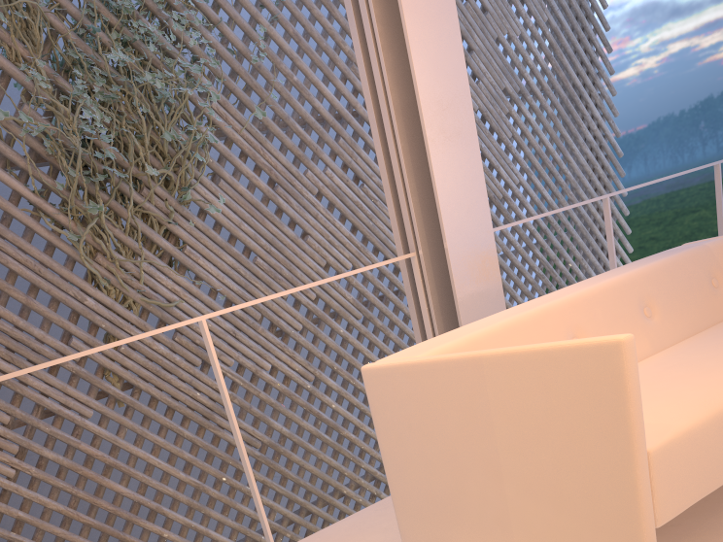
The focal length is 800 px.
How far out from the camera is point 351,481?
12.4 feet

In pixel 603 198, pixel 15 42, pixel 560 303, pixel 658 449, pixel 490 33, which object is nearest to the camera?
pixel 658 449

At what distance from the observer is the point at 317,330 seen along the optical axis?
12.1 feet

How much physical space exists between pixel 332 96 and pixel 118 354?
61.5 inches

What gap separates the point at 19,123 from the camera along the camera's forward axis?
2.99 m

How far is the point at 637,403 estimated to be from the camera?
3.29 feet

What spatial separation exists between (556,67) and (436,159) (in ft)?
11.8

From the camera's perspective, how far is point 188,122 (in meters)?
3.44

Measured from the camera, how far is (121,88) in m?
3.23

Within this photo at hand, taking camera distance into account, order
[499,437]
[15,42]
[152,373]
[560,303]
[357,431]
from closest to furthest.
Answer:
[499,437]
[560,303]
[15,42]
[152,373]
[357,431]

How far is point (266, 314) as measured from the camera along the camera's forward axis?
3.52m

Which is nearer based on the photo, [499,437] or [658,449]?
[658,449]

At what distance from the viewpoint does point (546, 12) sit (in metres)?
5.26

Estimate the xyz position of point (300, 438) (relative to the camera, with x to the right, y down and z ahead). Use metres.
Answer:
(-0.26, 0.68, 3.53)

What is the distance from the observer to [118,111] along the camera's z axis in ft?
10.6

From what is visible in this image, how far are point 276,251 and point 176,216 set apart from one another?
1.58 feet

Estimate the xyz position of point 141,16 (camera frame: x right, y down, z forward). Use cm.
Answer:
(-78, -82, 336)

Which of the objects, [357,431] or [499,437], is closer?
[499,437]

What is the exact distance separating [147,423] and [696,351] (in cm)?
217

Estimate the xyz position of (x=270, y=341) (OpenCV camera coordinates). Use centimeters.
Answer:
(-38, 27, 352)

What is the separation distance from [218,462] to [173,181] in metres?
1.99

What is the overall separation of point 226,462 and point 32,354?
0.87 metres

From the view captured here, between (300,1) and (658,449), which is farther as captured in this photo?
(300,1)
